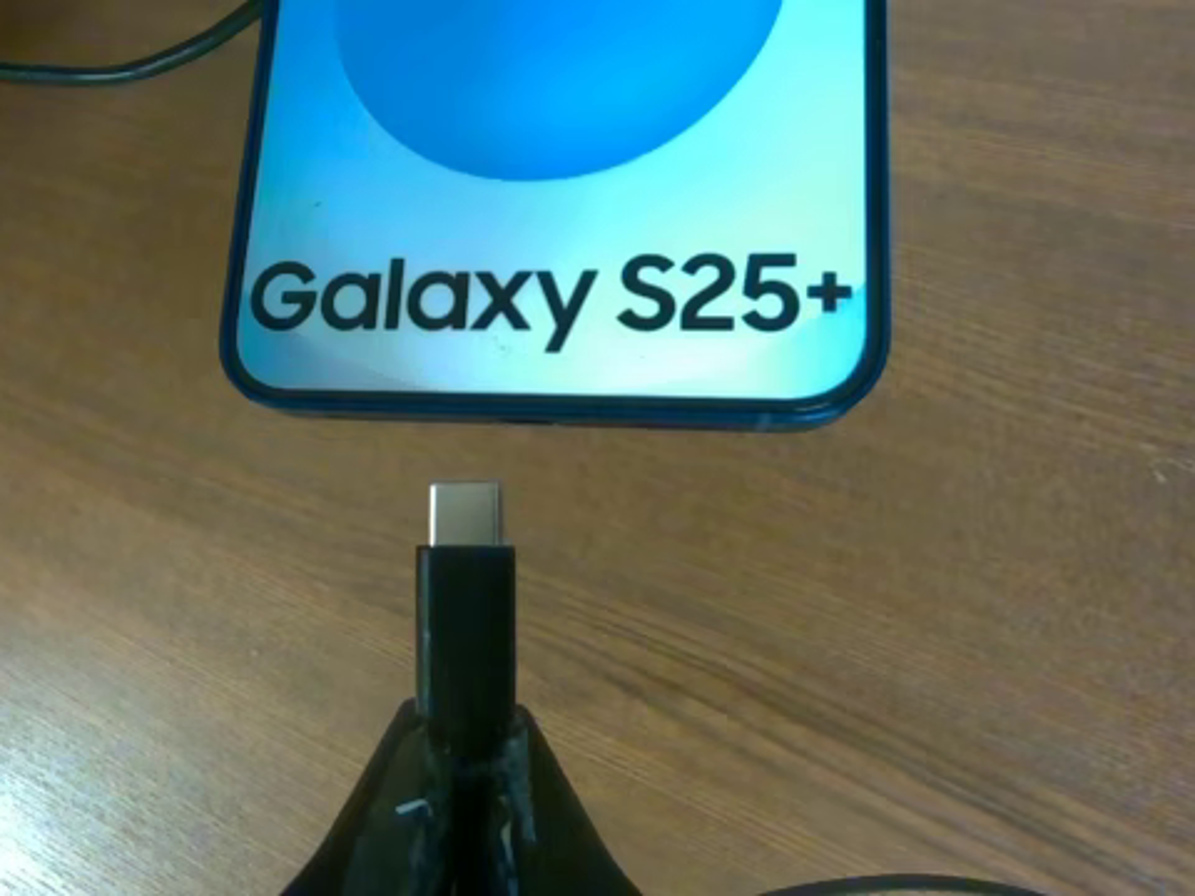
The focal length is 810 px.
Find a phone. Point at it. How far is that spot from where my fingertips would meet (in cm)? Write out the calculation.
Where the fingertips would meet: at (479, 743), depth ≈ 9.5 cm
Phone: at (563, 212), depth ≈ 9.4 cm
Ahead = object depth - fingertip depth = 9.4 - 9.5 = -0.1 cm
Right of the fingertips ≈ 1.0 cm
Down from the fingertips ≈ -6.2 cm
Distance = √(ahead² + right² + down²) = √((-0.1)² + 1.0² + (-6.2)²) = 6.3 cm
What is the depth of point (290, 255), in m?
0.10
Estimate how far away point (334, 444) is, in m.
0.39
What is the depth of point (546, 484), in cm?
36.1
